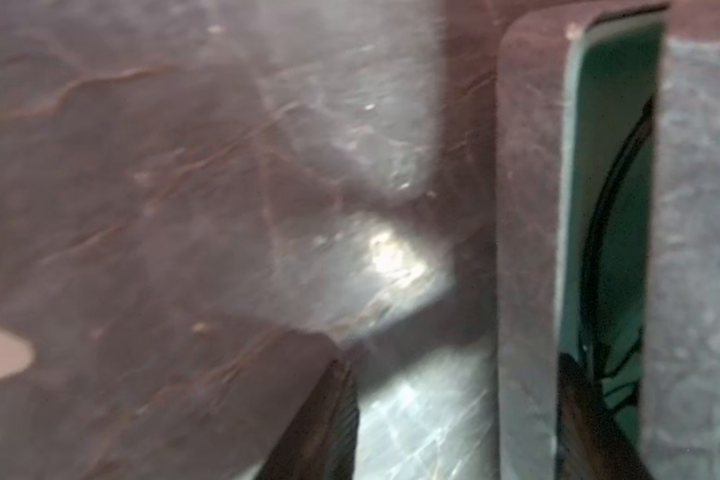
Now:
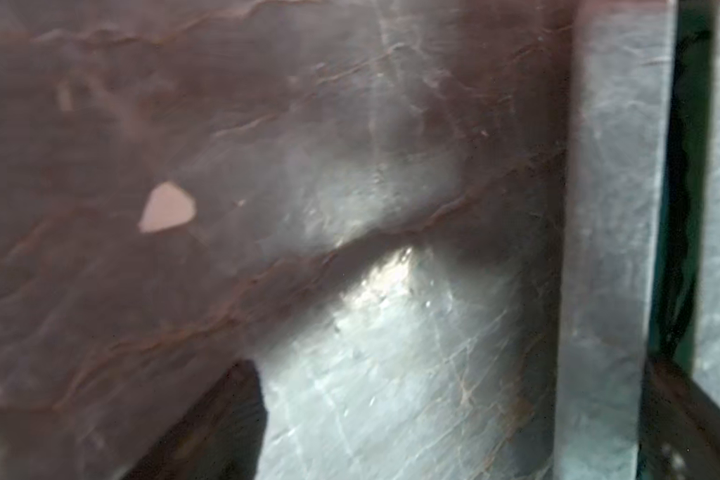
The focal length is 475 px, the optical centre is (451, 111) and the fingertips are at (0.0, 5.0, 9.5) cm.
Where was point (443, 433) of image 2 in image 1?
out of view
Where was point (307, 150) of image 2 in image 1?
[177, 257]
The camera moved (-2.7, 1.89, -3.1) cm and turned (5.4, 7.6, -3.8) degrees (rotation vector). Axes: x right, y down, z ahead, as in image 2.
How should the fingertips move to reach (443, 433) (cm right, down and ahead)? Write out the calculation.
Same point in image 1: out of view, so can't triangulate
Estimated depth ≈ 13.2 cm
Right of the camera ≈ -0.2 cm
Down from the camera ≈ 8.4 cm
From the fingertips = (right, down, depth) - fingertips = (-0.2, 8.4, 13.2) - (0.0, 5.0, 9.5) = (-0.2, 3.4, 3.7) cm
Between the fingers? no
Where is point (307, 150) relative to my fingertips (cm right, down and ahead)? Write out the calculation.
Same point in image 1: (177, 257)
Lens distortion: small
With the camera's turn undone = (177, 257) rotated by (-5.4, -7.6, 3.8) degrees = (61, 301)
Shift in x = 61 - 307 = -246 px
Pixels from centre = 61 - 451 = -390 px
Depth = (focal length * move right - pixels from centre * move ahead) / shift = (475 * (-2.7) - (-390) * (-3.1)) / (-246) = (-1282.5 - 1209) / (-246) = -2491.5 / (-246) = 10.1 cm
Right of the camera = (x - centre x) * depth / focal length = (307 - 451) * 10.1 / 475 = -3.1 cm
Down from the camera = (y - centre y) * depth / focal length = (150 - 111) * 10.1 / 475 = 0.8 cm
From the fingertips = (right, down, depth) - fingertips = (-3.1, 0.8, 10.1) - (0.0, 5.0, 9.5) = (-3.1, -4.2, 0.6) cm
Between the fingers? no
